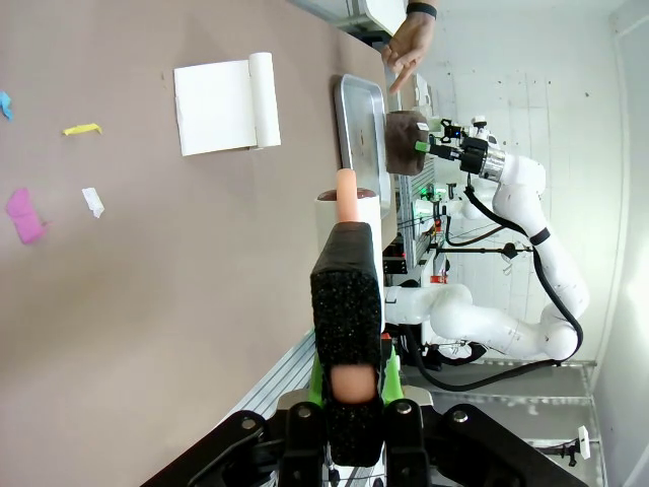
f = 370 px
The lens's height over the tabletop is 31.5 cm.
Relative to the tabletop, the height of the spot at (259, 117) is 7.7 cm.
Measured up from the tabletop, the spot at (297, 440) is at 27.0 cm.
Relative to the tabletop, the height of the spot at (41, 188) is 0.0 cm.
